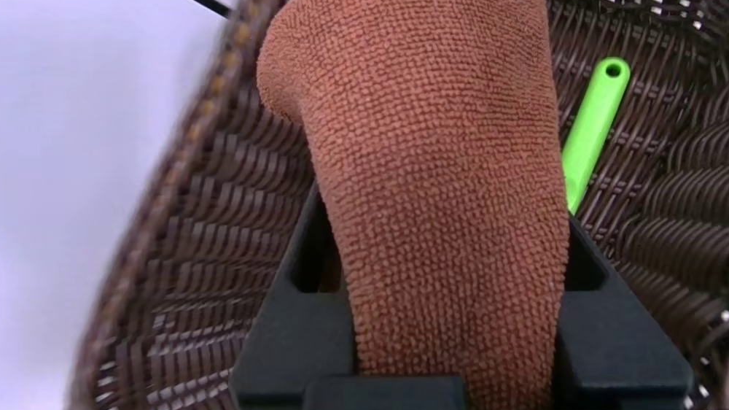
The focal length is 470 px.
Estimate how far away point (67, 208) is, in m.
0.167
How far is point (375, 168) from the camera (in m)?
0.072
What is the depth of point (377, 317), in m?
0.073
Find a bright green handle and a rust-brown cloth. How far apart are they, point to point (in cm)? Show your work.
Bright green handle: at (592, 125), depth: about 20.1 cm
Rust-brown cloth: at (420, 118), depth: about 7.1 cm
Gap in the image plane: about 8.2 cm
Depth gap = 20.1 - 7.1 = 13.0 cm
Total distance = sqrt(gap in the image plane^2 + depth gap^2) = sqrt(8.2^2 + 13.0^2) = 15.4 cm
